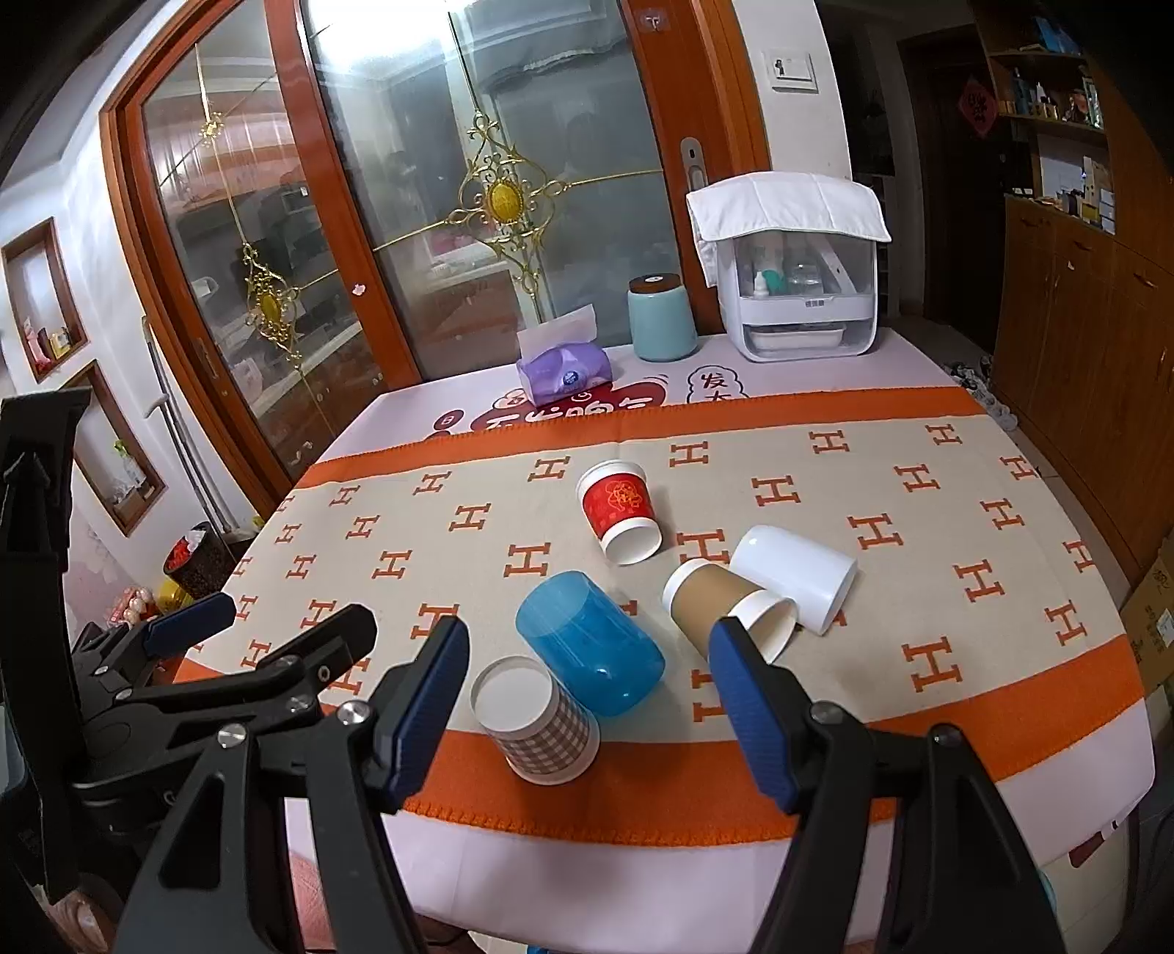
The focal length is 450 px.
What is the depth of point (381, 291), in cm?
79.0
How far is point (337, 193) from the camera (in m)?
0.63
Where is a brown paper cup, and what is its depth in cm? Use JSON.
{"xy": [723, 605], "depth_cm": 28.4}
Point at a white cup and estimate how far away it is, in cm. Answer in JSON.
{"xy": [795, 577], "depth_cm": 29.6}
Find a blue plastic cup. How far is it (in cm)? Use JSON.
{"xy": [587, 646], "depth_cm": 29.2}
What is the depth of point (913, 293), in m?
2.37
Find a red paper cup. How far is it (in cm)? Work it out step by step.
Pixel: (621, 505)
Edge pixels: (603, 462), (636, 563)
Span in the image = √((636 − 603)² + (563 − 462)²) = 106 px
Physical span ≈ 9.7 cm
Depth = focal length × physical span / span in the image = 450 × 9.7 / 106 = 41.2 cm
